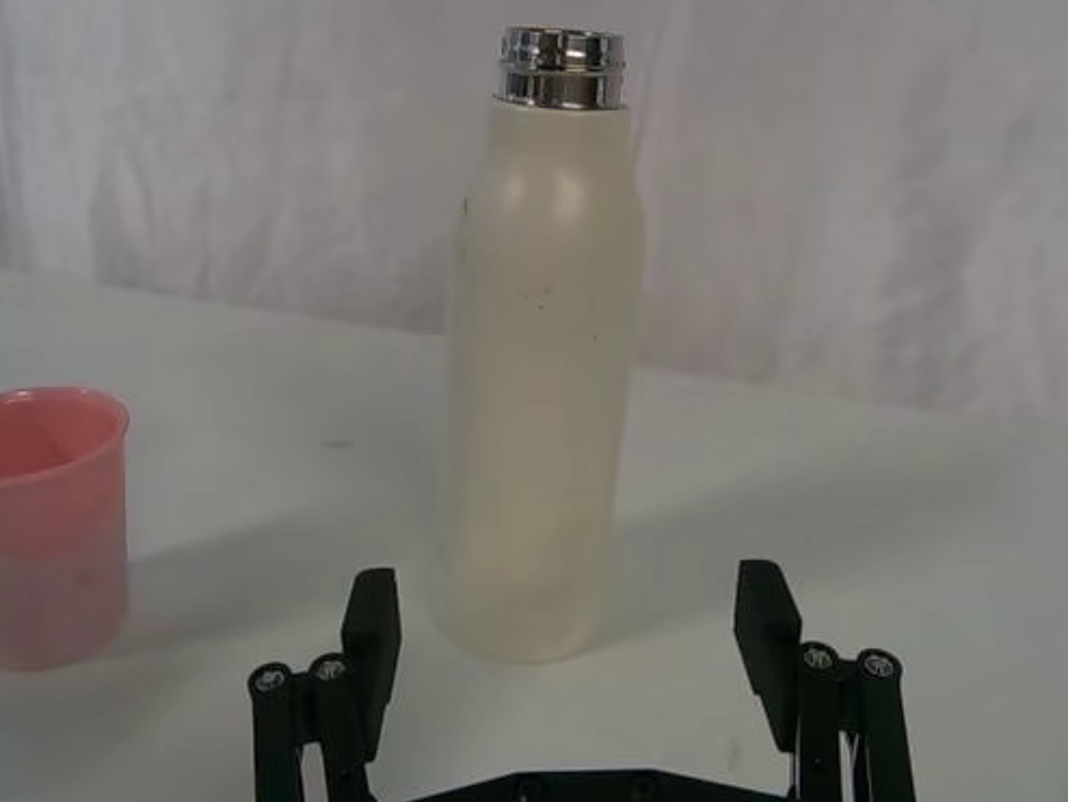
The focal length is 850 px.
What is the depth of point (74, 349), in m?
0.547
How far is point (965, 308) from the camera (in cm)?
58.9
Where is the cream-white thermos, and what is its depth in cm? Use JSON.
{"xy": [548, 390], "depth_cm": 27.9}
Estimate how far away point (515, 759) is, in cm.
28.0
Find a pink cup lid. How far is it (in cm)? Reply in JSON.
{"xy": [22, 524], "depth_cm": 27.3}
